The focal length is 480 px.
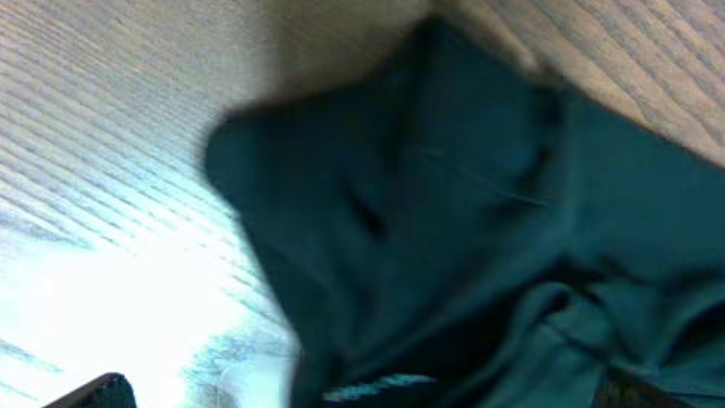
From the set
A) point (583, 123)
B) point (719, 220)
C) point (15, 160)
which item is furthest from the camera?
point (719, 220)

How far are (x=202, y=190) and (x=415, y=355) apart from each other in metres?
0.15

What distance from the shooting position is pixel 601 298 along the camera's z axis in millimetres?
280

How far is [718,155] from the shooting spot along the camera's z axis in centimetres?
27.7

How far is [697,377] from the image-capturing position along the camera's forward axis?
0.29m

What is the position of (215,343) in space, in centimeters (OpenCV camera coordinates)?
(-7.8, 7.4, 25.0)

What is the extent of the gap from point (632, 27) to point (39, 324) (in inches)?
13.36

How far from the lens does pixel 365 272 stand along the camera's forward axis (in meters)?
0.26

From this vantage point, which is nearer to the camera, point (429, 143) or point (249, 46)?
point (249, 46)

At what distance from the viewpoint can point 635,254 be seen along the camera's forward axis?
28.0 centimetres

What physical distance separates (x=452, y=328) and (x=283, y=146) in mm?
137

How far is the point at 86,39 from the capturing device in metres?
0.22

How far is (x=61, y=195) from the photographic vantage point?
22.5 centimetres

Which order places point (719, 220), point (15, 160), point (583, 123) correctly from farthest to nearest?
1. point (719, 220)
2. point (583, 123)
3. point (15, 160)

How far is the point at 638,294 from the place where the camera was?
0.28m

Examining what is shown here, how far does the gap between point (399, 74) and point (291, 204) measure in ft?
0.27

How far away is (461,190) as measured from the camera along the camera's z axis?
257 mm

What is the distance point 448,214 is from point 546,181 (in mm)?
56

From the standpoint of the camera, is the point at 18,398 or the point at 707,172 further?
the point at 707,172

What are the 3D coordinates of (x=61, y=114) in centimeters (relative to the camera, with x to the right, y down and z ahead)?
(-13.9, -4.1, 22.0)

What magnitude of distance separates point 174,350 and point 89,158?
10.5 cm

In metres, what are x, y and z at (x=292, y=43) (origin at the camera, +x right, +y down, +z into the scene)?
(-0.033, -0.076, 0.231)

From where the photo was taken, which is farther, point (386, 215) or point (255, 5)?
point (386, 215)
